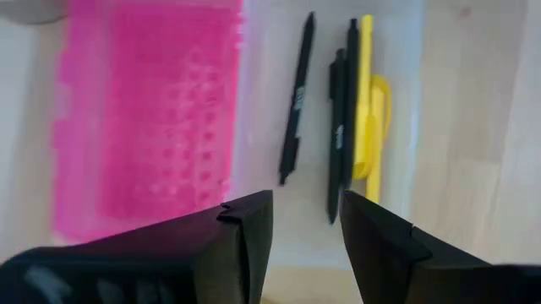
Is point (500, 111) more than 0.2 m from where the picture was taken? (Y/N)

Y

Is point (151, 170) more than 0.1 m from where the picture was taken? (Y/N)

Y

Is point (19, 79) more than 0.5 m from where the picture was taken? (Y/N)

N

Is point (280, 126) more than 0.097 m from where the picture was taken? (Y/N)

Y

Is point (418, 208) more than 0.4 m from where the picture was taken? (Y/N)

N

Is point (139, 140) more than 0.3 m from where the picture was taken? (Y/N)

N

